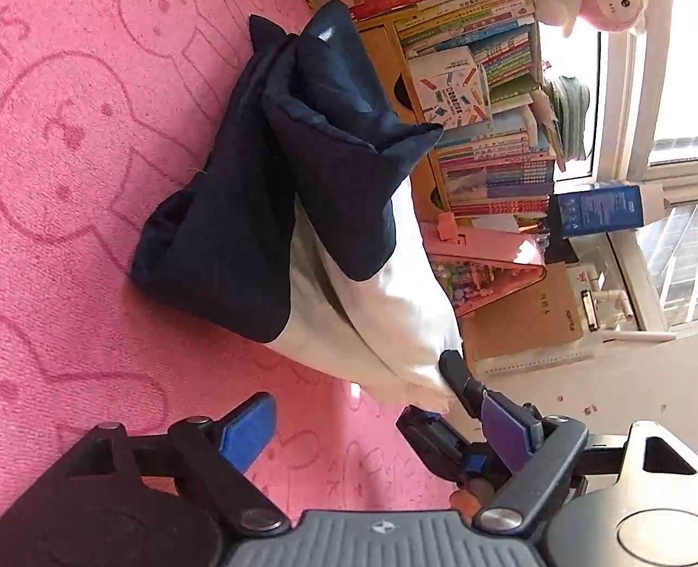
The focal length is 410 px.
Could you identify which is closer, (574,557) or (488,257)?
(574,557)

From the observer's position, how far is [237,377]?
175mm

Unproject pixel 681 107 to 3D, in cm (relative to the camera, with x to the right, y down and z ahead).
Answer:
(77.7, -43.7, 66.2)

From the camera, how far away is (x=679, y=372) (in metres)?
0.647

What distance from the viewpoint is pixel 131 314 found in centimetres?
12.3

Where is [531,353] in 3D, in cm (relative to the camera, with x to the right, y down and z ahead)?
(39.0, 14.9, 80.4)

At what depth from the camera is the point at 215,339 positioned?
16.6 cm

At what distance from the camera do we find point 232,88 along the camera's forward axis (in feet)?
0.708

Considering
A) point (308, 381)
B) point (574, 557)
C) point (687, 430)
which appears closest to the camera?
point (574, 557)

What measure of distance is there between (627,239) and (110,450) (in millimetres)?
1132

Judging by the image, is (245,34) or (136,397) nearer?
(136,397)

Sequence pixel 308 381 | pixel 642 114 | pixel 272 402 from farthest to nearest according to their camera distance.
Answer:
pixel 642 114, pixel 308 381, pixel 272 402

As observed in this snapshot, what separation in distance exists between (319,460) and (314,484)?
0.70 inches

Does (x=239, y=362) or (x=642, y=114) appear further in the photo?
(x=642, y=114)

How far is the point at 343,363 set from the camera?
0.690 ft

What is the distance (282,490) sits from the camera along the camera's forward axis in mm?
181

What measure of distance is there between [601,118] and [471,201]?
1.274ft

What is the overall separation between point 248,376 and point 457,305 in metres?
0.624

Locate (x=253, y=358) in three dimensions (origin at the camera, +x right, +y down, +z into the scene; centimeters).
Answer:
(-4.6, 3.6, 19.1)

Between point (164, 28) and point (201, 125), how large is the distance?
0.056 meters

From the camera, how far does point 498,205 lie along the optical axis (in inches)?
30.98

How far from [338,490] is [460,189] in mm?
624

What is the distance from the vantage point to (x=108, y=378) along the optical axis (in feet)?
0.349
